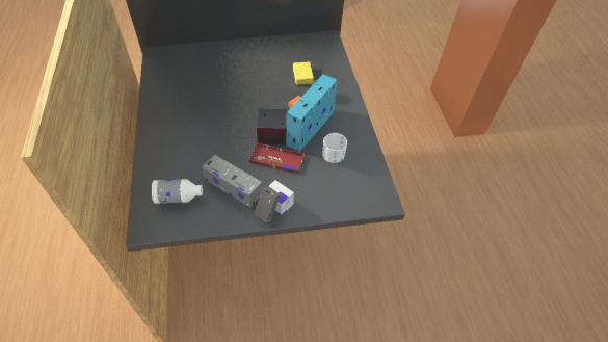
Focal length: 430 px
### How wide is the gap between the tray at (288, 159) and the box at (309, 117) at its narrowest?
13 mm

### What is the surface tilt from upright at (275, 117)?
90 deg

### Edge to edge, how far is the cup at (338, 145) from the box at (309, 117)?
58 mm

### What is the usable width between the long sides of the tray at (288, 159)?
69 mm

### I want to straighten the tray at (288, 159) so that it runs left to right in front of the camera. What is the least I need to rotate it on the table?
15 deg

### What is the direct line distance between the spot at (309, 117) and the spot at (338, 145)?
135 mm

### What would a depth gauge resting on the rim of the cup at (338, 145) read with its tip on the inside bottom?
55 mm

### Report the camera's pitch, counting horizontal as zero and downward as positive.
50 deg

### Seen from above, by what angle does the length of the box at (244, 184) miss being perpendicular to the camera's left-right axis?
59 deg

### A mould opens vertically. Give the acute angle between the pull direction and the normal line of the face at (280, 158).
0 deg

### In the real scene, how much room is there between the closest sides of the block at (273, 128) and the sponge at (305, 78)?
203 mm

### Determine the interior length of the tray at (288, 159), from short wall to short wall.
151 mm

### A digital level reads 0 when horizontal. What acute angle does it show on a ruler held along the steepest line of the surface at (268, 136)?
90 deg

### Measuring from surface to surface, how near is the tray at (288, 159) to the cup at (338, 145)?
57 mm

